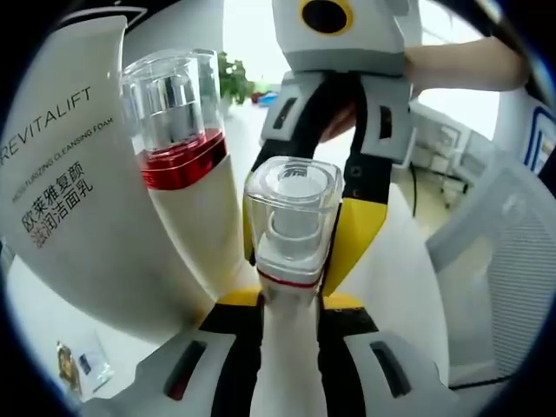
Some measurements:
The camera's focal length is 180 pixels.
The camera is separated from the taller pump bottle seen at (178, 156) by 5.7 centimeters.
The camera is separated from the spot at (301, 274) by 7.2 centimeters.
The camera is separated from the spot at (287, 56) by 9.5 centimeters.
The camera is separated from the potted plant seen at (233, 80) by 61.8 centimeters.
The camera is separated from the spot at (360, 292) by 14.5 centimeters.
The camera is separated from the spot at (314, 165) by 7.6 centimeters.
